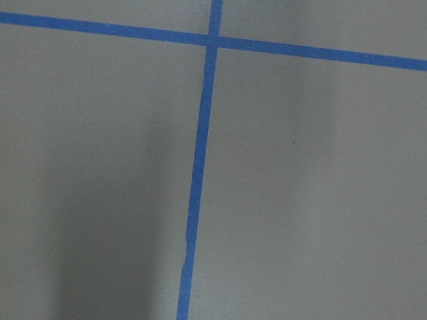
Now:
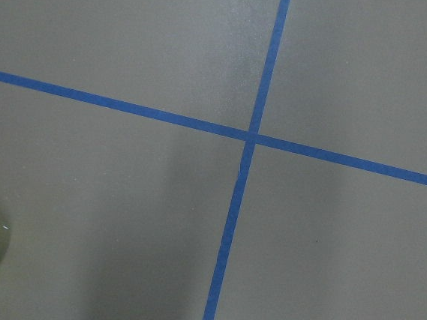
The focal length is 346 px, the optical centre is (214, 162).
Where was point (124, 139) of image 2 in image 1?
[73, 61]
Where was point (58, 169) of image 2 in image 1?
[7, 104]
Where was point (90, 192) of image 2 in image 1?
[46, 123]
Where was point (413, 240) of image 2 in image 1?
[393, 128]
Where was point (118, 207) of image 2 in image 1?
[80, 136]
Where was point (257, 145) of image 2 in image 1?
[219, 49]
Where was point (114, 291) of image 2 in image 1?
[91, 221]
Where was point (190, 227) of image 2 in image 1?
[160, 146]
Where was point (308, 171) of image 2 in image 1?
[277, 71]
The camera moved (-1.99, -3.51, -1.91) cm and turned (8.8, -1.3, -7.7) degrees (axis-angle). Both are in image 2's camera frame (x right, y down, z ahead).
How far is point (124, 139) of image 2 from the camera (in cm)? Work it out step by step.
In image 1: (73, 61)
Lens distortion: small
With the camera's turn undone = (73, 61) rotated by (-8.8, 1.3, 7.7) degrees = (97, 101)
Shift in y = 101 - 139 = -38 px
Pixels from centre = 101 - 162 = -61 px
Depth = (focal length * move down - pixels from centre * move ahead) / shift = (346 * (-3.51) - (-61) * (-1.91)) / (-38) = (-1214.46 - 116.51) / (-38) = -1330.97 / (-38) = 35.0 cm
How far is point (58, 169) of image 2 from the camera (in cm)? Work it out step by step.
In image 1: (7, 104)
Lens distortion: small
With the camera's turn undone = (7, 104) rotated by (-8.8, 1.3, 7.7) degrees = (27, 132)
Shift in y = 132 - 169 = -37 px
Pixels from centre = 132 - 162 = -30 px
Depth = (focal length * move down - pixels from centre * move ahead) / shift = (346 * (-3.51) - (-30) * (-1.91)) / (-37) = (-1214.46 - 57.3) / (-37) = -1271.76 / (-37) = 34.4 cm
